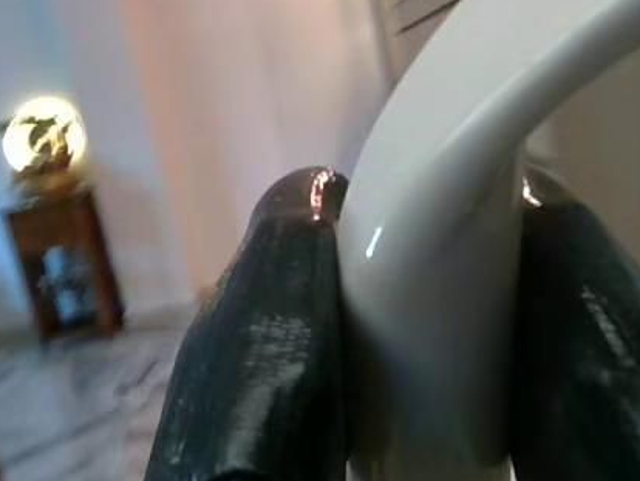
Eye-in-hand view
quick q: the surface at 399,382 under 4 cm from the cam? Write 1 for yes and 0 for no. 0
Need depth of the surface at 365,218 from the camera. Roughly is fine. 6 cm.
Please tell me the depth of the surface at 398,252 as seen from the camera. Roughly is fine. 6 cm.
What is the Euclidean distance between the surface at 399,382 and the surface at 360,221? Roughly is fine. 2 cm.
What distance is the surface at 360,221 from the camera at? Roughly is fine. 6 cm.
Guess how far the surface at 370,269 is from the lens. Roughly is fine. 6 cm.
